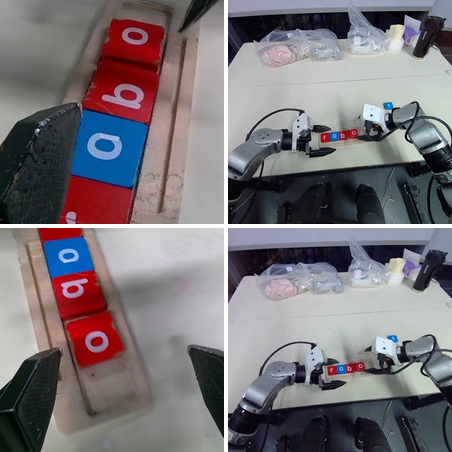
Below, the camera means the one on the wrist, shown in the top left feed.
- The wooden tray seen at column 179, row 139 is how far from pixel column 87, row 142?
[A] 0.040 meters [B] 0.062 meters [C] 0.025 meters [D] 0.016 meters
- A
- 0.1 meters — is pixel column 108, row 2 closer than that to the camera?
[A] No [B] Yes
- A
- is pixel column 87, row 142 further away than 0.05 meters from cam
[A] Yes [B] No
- A
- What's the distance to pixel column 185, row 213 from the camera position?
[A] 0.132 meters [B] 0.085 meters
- A
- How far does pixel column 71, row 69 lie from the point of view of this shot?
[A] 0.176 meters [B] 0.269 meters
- A
